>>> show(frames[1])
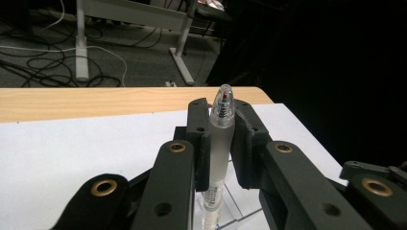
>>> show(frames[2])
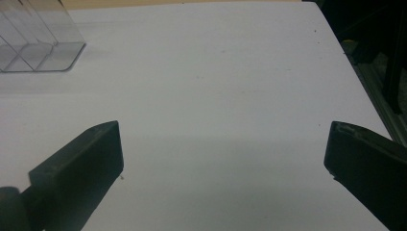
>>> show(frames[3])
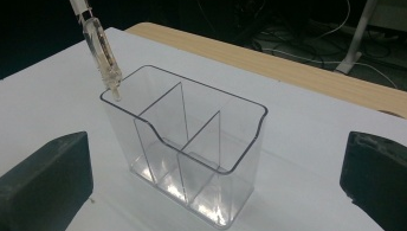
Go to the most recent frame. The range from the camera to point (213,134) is 9.5 inches.
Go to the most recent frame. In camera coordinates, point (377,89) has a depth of 15.7 inches.
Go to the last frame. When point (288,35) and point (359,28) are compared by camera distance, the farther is point (288,35).
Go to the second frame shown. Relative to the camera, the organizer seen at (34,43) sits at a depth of 9.4 inches.
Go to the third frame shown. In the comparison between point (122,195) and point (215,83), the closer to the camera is point (122,195).
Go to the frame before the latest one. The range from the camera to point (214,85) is 8.6 inches.
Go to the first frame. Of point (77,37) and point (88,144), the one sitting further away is point (77,37).
